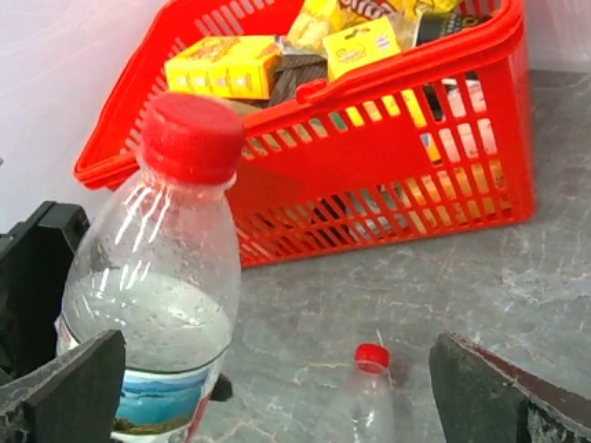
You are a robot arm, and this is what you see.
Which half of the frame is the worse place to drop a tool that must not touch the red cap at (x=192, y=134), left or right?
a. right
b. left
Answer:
b. left
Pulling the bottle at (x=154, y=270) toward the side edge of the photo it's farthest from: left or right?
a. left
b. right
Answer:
b. right
